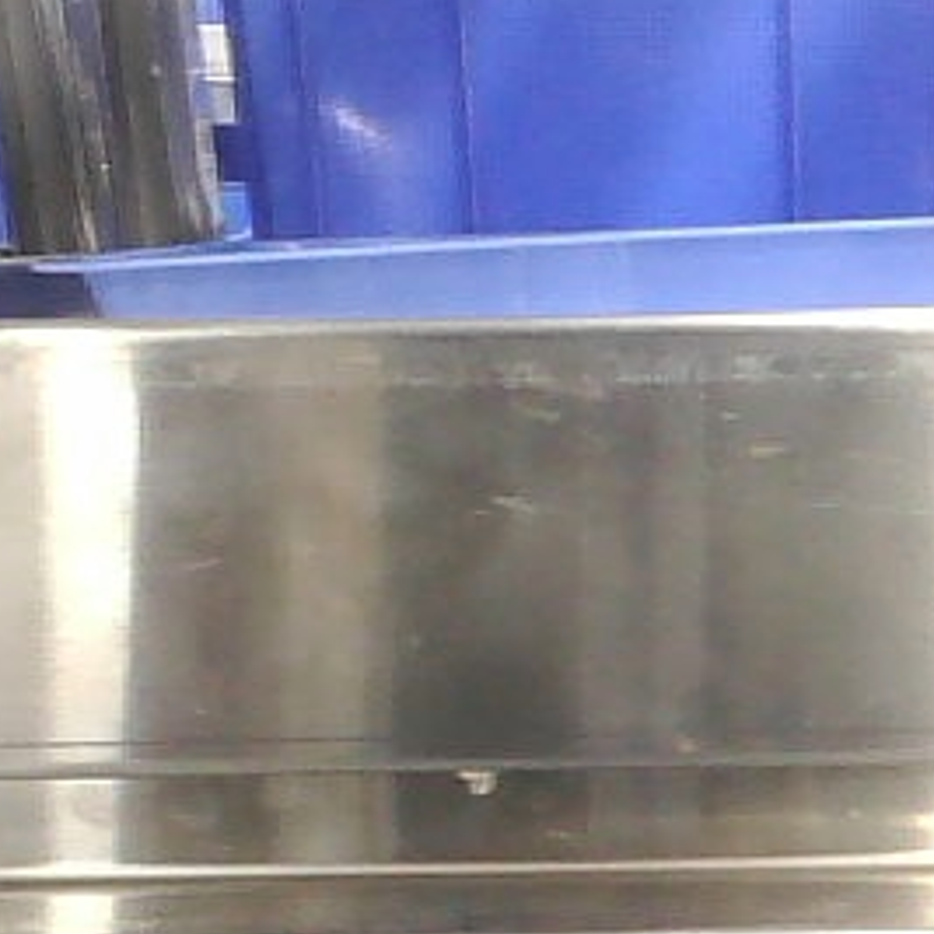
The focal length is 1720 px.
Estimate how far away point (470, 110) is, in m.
0.73
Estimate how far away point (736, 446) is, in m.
0.25
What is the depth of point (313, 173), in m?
0.73
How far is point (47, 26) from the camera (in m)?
0.96
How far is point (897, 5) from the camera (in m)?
0.72
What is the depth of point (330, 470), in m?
0.26
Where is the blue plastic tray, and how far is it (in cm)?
(904, 264), 49.0 cm
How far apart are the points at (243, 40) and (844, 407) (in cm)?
57.6
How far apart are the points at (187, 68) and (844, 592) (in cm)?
85.6
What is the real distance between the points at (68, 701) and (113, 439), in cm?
4.1
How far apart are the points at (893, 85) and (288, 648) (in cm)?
55.3
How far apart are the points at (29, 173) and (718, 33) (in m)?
0.51
